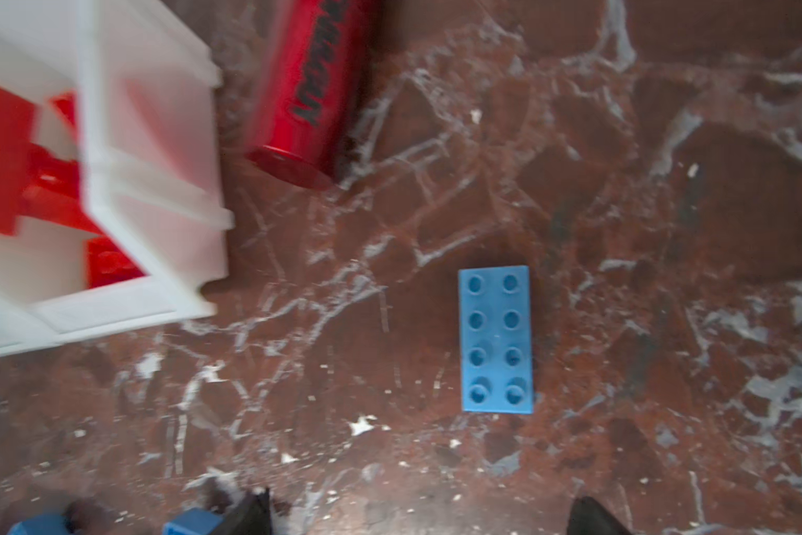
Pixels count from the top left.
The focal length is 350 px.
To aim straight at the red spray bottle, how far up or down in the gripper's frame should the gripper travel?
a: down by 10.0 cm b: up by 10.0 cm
b: up by 10.0 cm
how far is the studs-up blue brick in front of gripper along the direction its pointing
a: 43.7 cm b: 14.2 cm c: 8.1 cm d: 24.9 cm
c: 8.1 cm
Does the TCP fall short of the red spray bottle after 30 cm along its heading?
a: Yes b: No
b: No
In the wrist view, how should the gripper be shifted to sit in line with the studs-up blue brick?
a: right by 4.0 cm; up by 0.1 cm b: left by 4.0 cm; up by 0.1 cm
a: right by 4.0 cm; up by 0.1 cm
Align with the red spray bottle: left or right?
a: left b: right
a: left
